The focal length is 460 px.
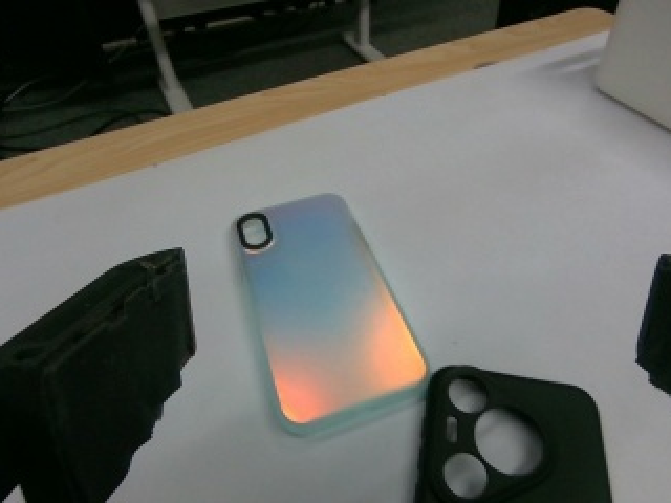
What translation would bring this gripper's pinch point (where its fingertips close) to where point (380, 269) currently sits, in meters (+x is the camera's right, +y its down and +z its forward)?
(0.008, 0.009, 0.158)

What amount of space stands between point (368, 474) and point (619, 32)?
387mm

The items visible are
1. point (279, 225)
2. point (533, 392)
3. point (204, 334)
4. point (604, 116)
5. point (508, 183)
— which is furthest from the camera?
point (604, 116)

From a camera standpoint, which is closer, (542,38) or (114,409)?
(114,409)

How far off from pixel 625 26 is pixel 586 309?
0.26 meters

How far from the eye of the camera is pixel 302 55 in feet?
6.05

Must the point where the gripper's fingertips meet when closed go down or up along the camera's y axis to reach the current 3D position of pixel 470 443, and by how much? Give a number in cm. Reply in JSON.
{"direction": "down", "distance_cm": 8.0}

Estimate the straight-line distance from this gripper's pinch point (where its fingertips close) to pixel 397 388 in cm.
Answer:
12.4

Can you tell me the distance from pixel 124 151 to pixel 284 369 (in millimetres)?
262

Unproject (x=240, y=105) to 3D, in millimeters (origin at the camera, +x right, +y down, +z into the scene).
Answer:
(-89, -137, 438)

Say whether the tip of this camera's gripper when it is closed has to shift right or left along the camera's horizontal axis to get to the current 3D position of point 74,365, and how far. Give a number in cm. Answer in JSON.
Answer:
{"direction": "left", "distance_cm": 5.2}

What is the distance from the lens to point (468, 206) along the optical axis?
11.89 inches

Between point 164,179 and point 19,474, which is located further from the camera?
point 164,179

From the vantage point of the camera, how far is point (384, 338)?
23.5 centimetres

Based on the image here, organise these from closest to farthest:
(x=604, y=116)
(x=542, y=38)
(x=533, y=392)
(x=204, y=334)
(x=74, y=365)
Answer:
1. (x=74, y=365)
2. (x=533, y=392)
3. (x=204, y=334)
4. (x=604, y=116)
5. (x=542, y=38)

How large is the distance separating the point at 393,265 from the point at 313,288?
0.164 ft

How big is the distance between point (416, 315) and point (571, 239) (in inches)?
4.64

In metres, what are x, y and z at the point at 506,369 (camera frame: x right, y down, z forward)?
(0.085, 0.059, 0.220)

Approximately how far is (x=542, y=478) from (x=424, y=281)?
117mm

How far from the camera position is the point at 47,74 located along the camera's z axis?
5.287ft

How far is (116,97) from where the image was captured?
1.65 meters

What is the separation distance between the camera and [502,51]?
494 millimetres

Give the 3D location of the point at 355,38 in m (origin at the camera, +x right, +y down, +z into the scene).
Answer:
(0.083, -0.855, 1.825)

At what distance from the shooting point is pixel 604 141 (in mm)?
346

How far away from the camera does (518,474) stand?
181 mm

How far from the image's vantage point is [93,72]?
1.51 metres
